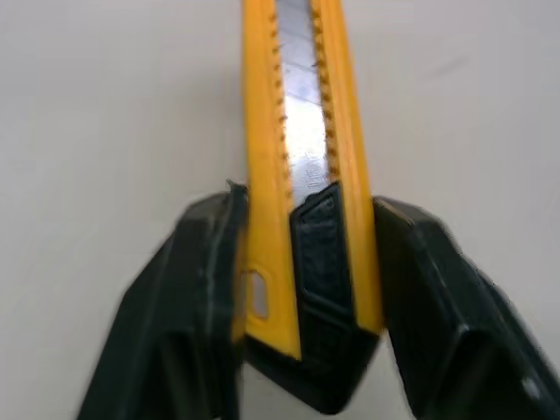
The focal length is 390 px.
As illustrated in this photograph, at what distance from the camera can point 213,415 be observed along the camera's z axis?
68 mm

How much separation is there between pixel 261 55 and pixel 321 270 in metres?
0.06

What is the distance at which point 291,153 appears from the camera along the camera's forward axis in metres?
0.10

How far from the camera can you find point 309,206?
0.292ft

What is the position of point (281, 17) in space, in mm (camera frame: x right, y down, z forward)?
(0, -53, 106)

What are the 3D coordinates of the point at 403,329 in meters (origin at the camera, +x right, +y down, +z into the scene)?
(0.023, 0.022, 0.072)

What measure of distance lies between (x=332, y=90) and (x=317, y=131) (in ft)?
0.04

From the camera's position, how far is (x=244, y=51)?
0.346ft

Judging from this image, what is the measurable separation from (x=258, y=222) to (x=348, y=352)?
0.04 meters

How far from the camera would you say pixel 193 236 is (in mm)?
69

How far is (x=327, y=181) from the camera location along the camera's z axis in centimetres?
9.3

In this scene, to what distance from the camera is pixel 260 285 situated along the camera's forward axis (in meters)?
0.09

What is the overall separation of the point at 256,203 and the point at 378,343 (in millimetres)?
41

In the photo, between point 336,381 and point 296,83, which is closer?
point 336,381

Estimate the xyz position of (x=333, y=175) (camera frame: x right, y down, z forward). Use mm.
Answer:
(13, -8, 94)

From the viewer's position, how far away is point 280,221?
8.9 centimetres

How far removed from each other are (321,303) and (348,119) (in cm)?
4.6

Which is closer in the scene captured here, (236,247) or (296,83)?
(236,247)

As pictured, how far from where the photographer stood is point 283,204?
9.0 centimetres

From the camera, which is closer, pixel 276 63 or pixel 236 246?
pixel 236 246
